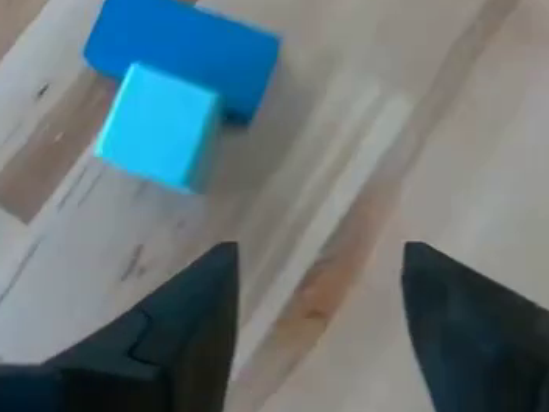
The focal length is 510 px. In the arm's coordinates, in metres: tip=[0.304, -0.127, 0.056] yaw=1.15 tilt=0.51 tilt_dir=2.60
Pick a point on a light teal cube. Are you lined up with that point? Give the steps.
Light teal cube: at (157, 128)
Where the gripper would land: (297, 265)
Error right in the image ≈ -0.044 m
Error up in the image ≈ 0.039 m
Image right, in the arm's axes = (cos(yaw), sin(yaw)) = (cos(1.15), sin(1.15)) = (0.408, 0.913)
Image up, in the arm's axes = (-sin(yaw), cos(yaw)) = (-0.913, 0.408)
Move = error right × image right + error up × image up = -0.044 × (0.408, 0.913) + 0.039 × (-0.913, 0.408) = (-0.054, -0.024) m
New position = tip + move = (0.304, -0.127) + (-0.054, -0.024) = (0.250, -0.151) m
Distance to move = √((-0.054)² + (-0.024)²) = 0.059 m
Lined up (within 0.02 m)? 0.059 ≥ 0.02, so no
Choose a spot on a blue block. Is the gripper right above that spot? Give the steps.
Blue block: at (185, 39)
Where the gripper would land: (297, 265)
Error right in the image ≈ -0.038 m
Error up in the image ≈ 0.074 m
Image right, in the arm's axes = (cos(yaw), sin(yaw)) = (cos(1.15), sin(1.15)) = (0.408, 0.913)
Image up, in the arm's axes = (-sin(yaw), cos(yaw)) = (-0.913, 0.408)
Move = error right × image right + error up × image up = -0.038 × (0.408, 0.913) + 0.074 × (-0.913, 0.408) = (-0.083, -0.005) m
New position = tip + move = (0.304, -0.127) + (-0.083, -0.005) = (0.221, -0.132) m
Distance to move = √((-0.083)² + (-0.005)²) = 0.083 m
Lined up (within 0.02 m)? 0.083 ≥ 0.02, so no
